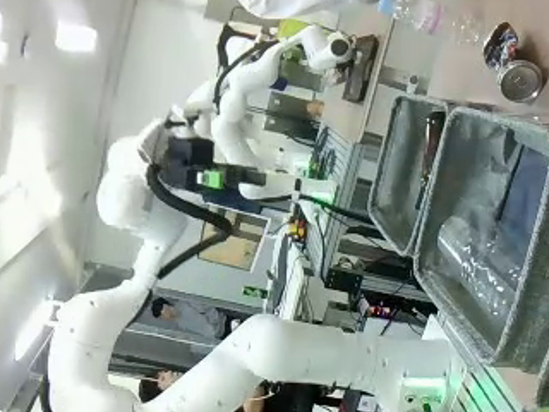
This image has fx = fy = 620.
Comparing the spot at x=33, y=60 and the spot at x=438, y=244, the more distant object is the spot at x=33, y=60.
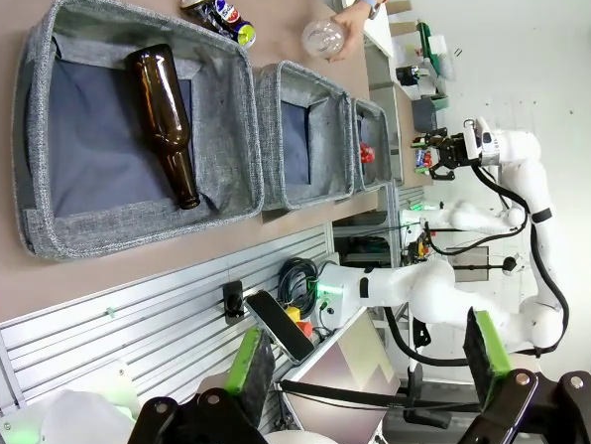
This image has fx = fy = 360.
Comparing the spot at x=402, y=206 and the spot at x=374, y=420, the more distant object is the spot at x=402, y=206.
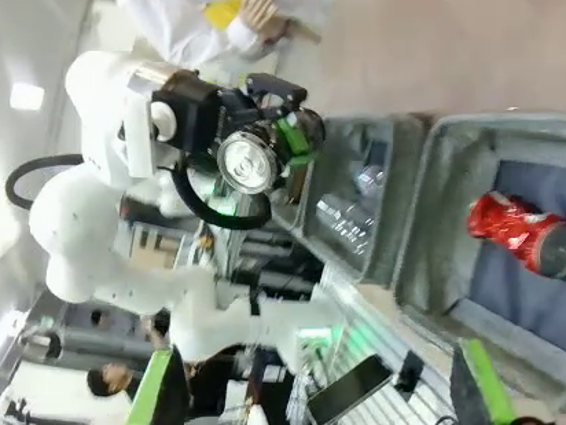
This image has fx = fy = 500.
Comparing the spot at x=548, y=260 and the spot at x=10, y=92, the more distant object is the spot at x=10, y=92.
